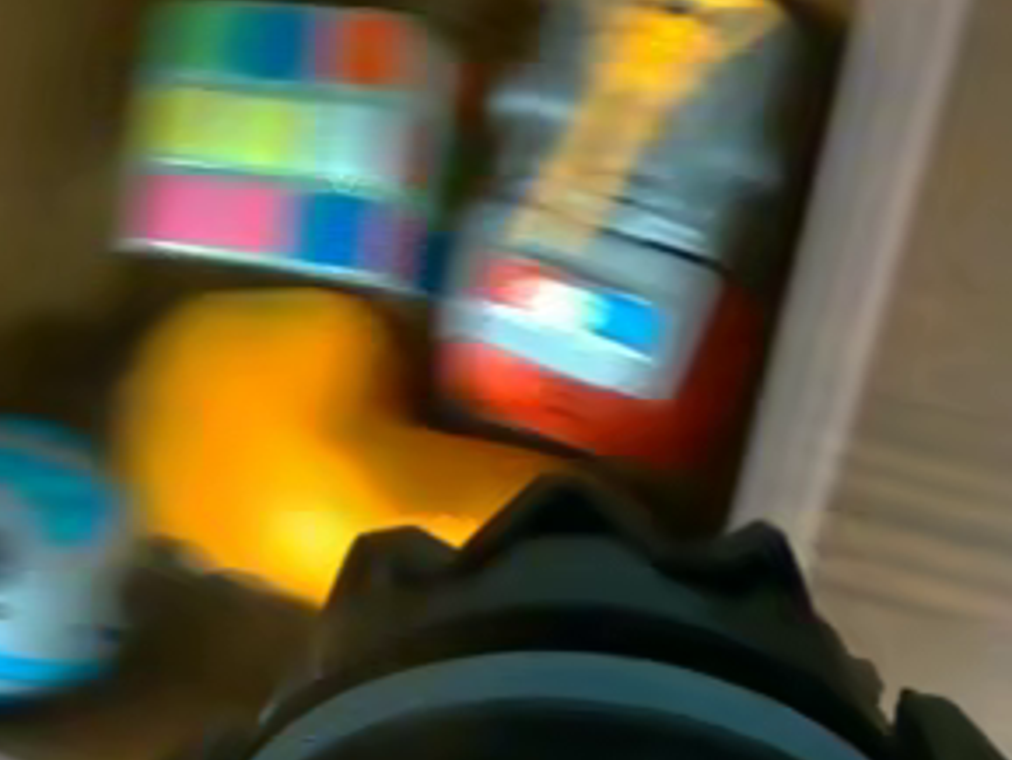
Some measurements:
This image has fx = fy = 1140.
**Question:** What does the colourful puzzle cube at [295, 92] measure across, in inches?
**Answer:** 3 in.

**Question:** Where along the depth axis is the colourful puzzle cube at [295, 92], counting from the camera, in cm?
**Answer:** 24 cm.

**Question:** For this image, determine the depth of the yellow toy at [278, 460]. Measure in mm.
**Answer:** 241 mm.

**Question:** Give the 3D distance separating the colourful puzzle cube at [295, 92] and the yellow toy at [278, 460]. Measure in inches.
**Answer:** 3 in.

